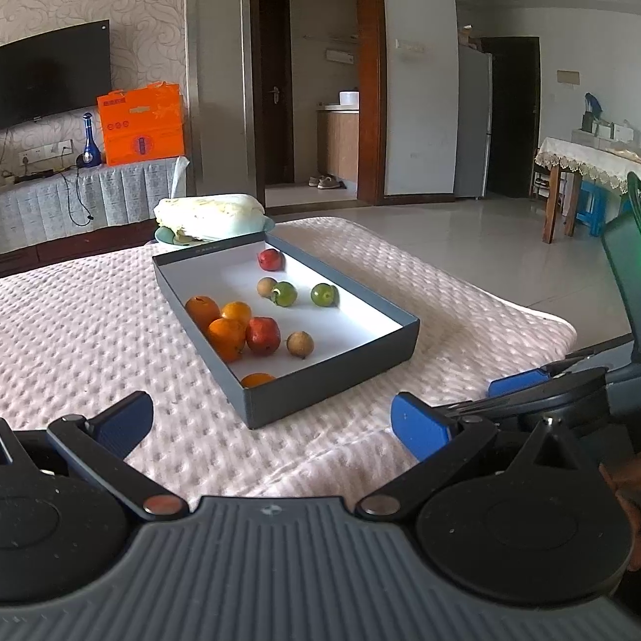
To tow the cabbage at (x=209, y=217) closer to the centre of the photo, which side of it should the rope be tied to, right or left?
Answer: Right
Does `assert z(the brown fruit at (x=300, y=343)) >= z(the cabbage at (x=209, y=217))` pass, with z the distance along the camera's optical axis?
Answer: No
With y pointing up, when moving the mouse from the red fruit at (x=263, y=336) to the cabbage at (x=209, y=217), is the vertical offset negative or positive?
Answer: Positive
